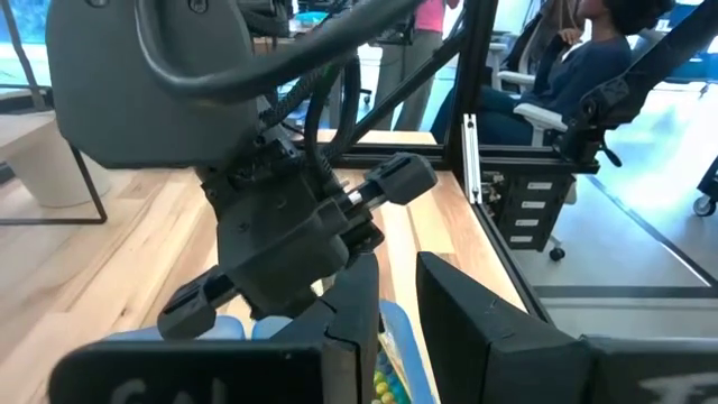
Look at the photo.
Prompt: quick q: point <668, 120> under 3 metres from the cam? (yes/no)
Response: No

Prompt: depth of the chair located at <545, 117>
Tell me briefly.
Response: Depth: 1.37 metres.

Prompt: Tell me the distance from the viewpoint to point <246, 166>. Tell me briefly.
Response: 0.17 metres or so.

Prompt: How much farther away does point <534, 69> sit than point <331, 327>? Tell me briefly.
Response: 2.07 metres.

Prompt: Point <15, 294> is how far from the camera? Tell me briefly.
Response: The depth is 0.38 metres.

